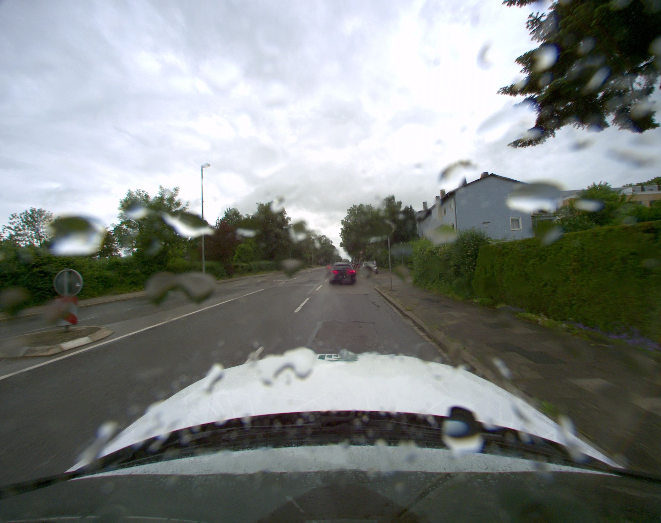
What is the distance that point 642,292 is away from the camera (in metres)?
3.47

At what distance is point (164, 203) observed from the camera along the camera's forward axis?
61.6ft

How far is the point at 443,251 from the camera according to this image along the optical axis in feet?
31.8

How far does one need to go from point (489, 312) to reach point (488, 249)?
6.51ft

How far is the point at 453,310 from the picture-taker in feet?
21.5

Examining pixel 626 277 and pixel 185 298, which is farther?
pixel 185 298

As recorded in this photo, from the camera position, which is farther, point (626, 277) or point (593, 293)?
point (593, 293)

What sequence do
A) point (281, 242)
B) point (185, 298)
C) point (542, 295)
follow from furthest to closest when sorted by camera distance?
point (281, 242) → point (185, 298) → point (542, 295)

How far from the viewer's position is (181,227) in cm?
1809

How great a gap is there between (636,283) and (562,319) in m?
1.44

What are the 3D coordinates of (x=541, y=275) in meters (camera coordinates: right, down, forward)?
(4.40, 0.33, 5.28)

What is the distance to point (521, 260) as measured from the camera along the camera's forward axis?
5814mm

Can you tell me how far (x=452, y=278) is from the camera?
369 inches

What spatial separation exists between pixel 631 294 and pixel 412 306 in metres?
4.37

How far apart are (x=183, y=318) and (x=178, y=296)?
6.70 meters

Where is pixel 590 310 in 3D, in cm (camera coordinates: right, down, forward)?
(433, 85, 420)

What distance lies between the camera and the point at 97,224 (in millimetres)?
44954

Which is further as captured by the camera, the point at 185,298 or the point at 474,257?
the point at 185,298

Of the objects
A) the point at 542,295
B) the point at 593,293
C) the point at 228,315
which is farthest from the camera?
the point at 228,315

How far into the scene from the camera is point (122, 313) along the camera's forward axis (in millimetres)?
5839

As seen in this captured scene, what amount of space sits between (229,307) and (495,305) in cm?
800

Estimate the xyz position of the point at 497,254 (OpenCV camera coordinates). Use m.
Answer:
(4.43, -0.14, 6.72)

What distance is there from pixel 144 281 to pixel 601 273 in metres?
22.0
